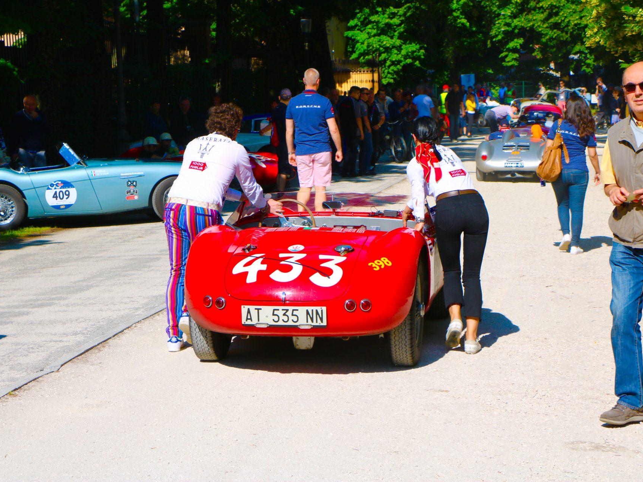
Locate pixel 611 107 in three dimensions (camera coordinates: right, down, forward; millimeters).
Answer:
(11513, -5316, 33485)

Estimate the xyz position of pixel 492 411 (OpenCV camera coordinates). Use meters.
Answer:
(0.96, 0.96, 4.73)

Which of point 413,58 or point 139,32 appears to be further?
point 413,58

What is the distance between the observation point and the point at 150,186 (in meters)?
12.9

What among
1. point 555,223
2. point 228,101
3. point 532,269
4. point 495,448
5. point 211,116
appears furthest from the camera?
point 228,101

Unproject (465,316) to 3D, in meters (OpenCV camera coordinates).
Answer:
(1.04, 0.54, 6.11)

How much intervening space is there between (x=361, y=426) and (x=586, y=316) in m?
3.07

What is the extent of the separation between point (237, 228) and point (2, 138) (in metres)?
10.5

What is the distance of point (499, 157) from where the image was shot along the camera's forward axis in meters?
17.9

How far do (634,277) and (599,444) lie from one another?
89 cm

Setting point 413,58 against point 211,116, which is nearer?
point 211,116

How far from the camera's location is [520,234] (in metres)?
11.2

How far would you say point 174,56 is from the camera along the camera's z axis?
32.2 meters

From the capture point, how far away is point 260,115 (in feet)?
64.3

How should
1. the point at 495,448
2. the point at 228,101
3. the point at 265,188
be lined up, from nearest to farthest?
the point at 495,448, the point at 265,188, the point at 228,101

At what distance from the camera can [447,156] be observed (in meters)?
6.05

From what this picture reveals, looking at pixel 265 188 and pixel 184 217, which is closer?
pixel 184 217

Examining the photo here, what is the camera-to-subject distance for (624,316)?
443 centimetres

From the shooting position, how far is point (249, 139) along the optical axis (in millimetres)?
17953

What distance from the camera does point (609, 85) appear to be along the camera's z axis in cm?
4822

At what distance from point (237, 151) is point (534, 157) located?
1265 cm

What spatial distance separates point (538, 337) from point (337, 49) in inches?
2281

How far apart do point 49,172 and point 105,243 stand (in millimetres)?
1952
